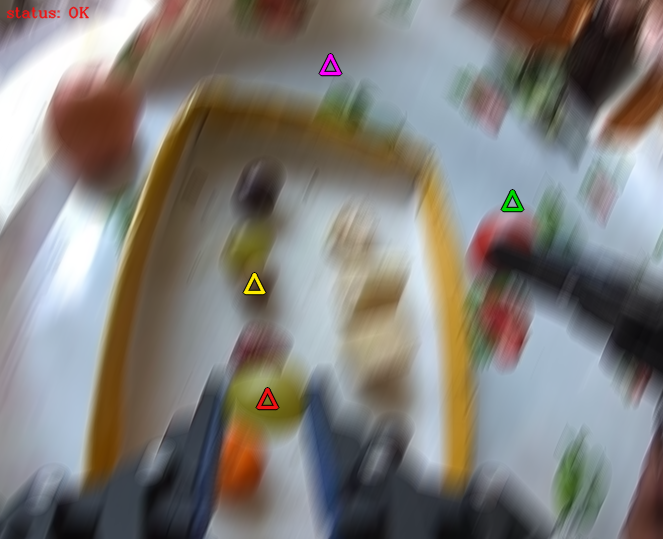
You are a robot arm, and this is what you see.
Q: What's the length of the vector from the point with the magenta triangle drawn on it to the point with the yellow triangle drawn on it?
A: ~0.244m.
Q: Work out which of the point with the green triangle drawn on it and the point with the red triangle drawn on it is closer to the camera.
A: The point with the red triangle drawn on it.
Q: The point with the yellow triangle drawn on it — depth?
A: ~0.201m.
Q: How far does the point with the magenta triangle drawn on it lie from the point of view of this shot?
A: ~0.324m.
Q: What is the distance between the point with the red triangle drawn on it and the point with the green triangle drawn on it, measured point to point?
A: ~0.344m.
